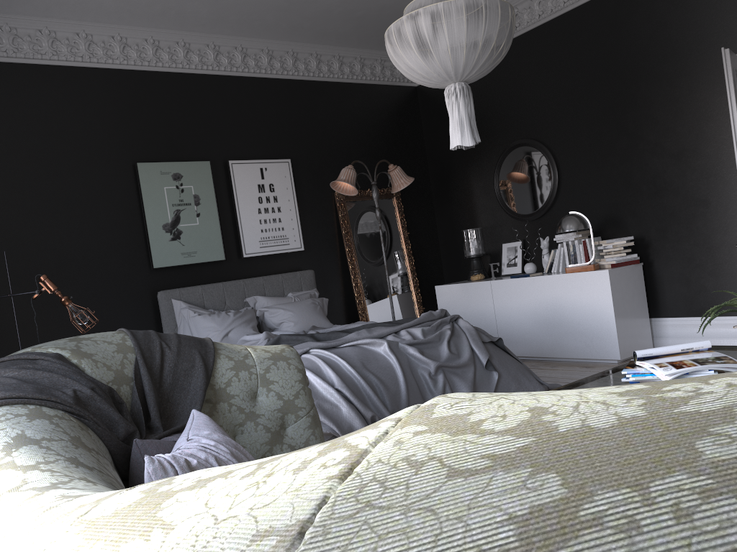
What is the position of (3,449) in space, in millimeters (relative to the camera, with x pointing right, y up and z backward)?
(-730, -322, -1277)

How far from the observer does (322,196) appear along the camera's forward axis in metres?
7.56

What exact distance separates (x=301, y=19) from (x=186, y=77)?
1.35m

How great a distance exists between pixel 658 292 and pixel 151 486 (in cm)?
640

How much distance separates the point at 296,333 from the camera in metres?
5.69

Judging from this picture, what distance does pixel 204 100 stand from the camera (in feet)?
22.2

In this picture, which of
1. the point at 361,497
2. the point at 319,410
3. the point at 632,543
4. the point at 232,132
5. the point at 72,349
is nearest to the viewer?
the point at 632,543

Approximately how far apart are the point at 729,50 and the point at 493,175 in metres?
3.38

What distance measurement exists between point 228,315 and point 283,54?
3.19 metres

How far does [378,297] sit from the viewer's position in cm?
777

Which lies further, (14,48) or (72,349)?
(14,48)

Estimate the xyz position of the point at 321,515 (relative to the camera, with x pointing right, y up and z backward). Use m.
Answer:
(-0.02, -0.11, -0.31)

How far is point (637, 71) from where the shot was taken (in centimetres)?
603

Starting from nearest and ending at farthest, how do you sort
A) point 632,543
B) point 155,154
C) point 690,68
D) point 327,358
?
point 632,543 → point 327,358 → point 690,68 → point 155,154

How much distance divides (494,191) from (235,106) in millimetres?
3153

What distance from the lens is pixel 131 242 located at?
6.25 m

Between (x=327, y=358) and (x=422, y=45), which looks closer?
(x=422, y=45)

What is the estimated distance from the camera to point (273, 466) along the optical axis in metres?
0.41

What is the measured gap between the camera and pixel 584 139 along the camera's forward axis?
6581 mm

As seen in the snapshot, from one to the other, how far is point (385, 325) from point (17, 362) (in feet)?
12.3

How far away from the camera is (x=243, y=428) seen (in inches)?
96.2

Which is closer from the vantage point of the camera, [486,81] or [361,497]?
[361,497]

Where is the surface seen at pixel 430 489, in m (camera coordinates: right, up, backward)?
(0.03, -0.09, -0.30)
